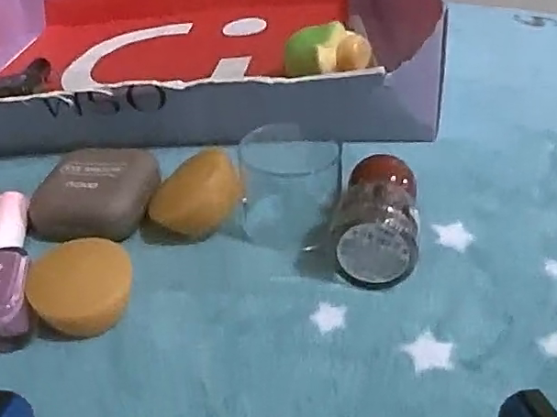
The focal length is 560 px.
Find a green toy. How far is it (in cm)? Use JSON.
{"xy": [320, 47], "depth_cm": 28.0}
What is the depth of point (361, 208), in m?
0.184
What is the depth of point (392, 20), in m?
0.348
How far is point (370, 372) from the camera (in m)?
0.162
